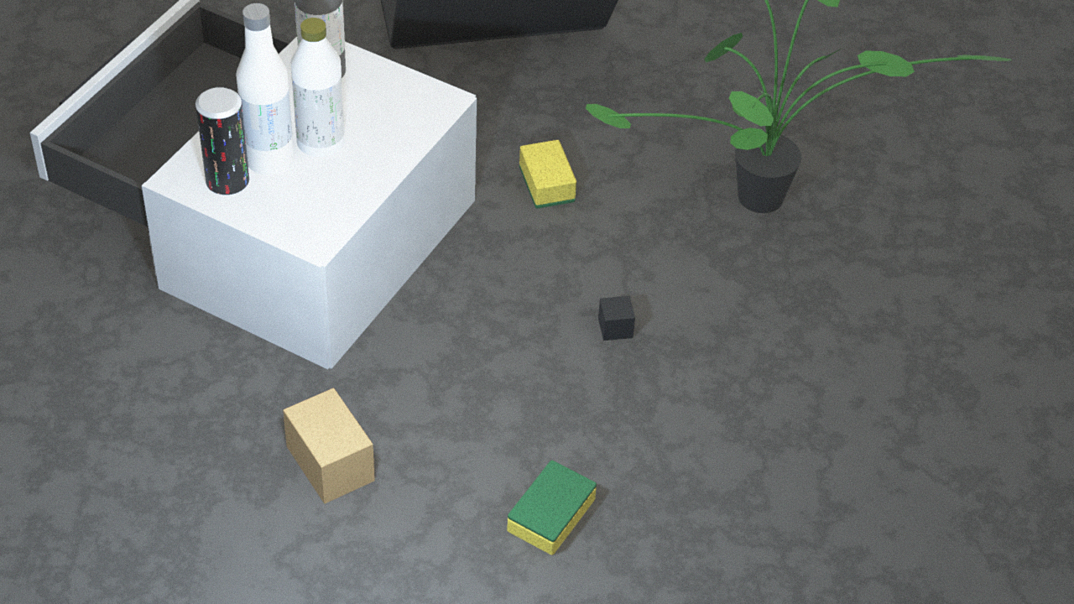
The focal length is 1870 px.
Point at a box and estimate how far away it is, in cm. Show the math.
Pixel: (329, 445)
Endpoints: (301, 402), (357, 487)
Span in pixels = √((357 - 301)² + (487 - 402)²) = 102 px
Actual span ≈ 12.0 cm
Distance = focal length · actual span / span in pixels = 1870 · 12.0 / 102 = 220.0 cm
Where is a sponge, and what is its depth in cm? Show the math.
Pixel: (551, 507)
Endpoints: (526, 540), (577, 473)
Span in pixels = √((577 - 526)² + (540 - 473)²) = 84 px
Actual span ≈ 10.3 cm
Distance = focal length · actual span / span in pixels = 1870 · 10.3 / 84 = 229.3 cm
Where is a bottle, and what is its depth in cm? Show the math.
Pixel: (317, 92)
Endpoints: (293, 89), (341, 85)
Span in pixels = √((341 - 293)² + (89 - 85)²) = 48 px
Actual span ≈ 5.8 cm
Distance = focal length · actual span / span in pixels = 1870 · 5.8 / 48 = 226.0 cm
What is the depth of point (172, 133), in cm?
246.5
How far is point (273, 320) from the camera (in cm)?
232.4
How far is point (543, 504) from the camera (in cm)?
216.8
